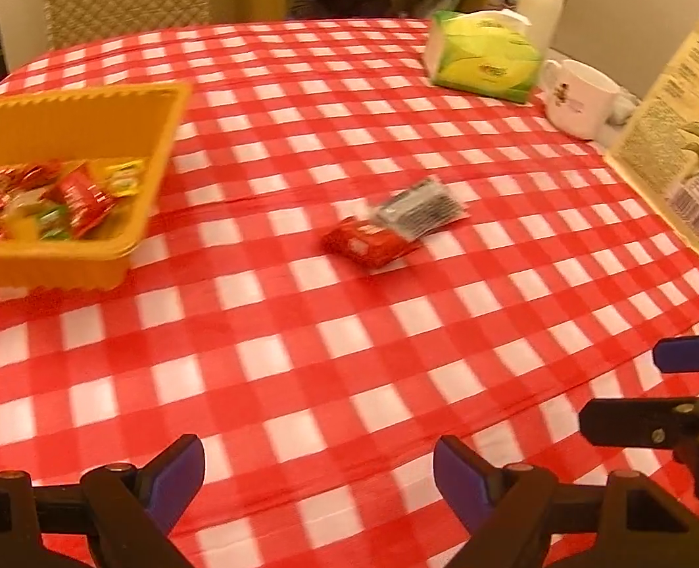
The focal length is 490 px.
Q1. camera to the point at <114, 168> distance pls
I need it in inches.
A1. 14.9 in.

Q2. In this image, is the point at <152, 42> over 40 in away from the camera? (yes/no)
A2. No.

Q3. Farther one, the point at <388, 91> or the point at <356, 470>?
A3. The point at <388, 91>.

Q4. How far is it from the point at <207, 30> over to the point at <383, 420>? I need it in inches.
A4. 24.2 in.

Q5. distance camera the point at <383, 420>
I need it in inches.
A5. 11.0 in.

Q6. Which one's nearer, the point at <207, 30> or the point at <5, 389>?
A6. The point at <5, 389>.

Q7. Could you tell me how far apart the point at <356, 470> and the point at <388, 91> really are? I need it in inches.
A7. 17.8 in.

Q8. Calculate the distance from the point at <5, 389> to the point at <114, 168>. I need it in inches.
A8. 8.3 in.

